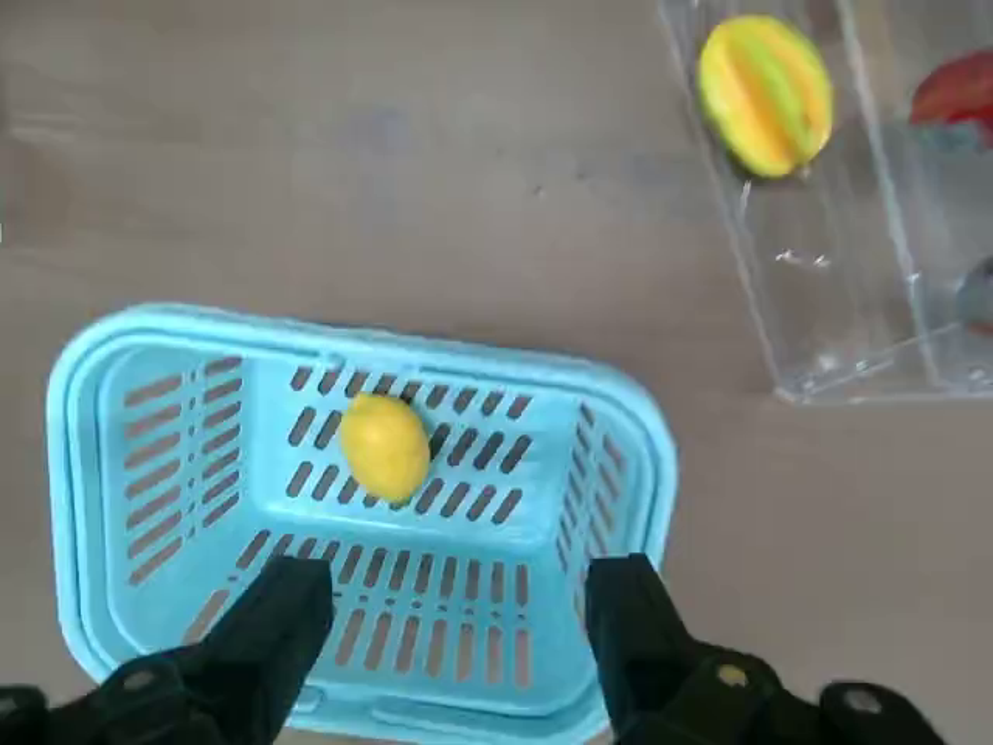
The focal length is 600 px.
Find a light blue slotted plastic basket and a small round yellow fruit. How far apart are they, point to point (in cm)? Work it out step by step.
Light blue slotted plastic basket: pixel (92, 514), depth ~ 34.3 cm
Small round yellow fruit: pixel (385, 444), depth ~ 45.6 cm
Difference across the image ~ 15.0 cm
Depth difference = 45.6 - 34.3 = 11.3 cm
Total distance = sqrt(difference across the image**2 + depth difference**2) = sqrt(15.0**2 + 11.3**2) = 18.8 cm
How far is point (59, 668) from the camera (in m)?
0.57
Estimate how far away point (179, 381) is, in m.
0.41
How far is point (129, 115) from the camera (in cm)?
45.2
